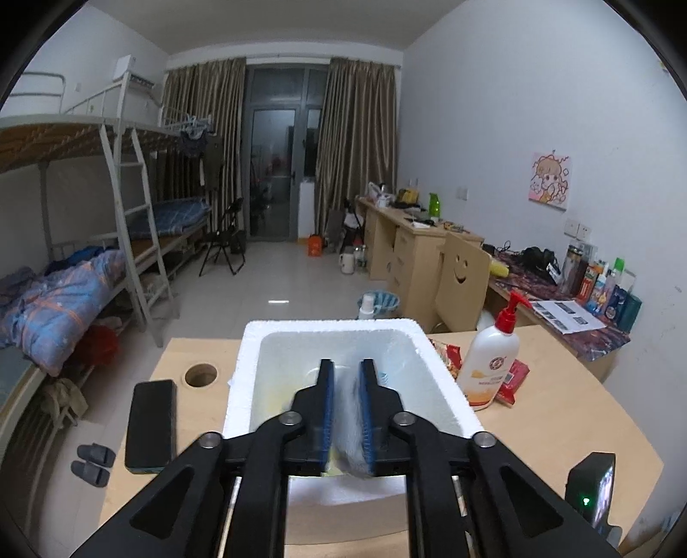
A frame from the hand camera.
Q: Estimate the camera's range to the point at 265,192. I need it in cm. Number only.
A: 335.1
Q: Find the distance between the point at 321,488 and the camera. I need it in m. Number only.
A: 0.112
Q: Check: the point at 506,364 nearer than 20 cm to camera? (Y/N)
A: N
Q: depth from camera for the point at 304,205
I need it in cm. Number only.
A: 344.4
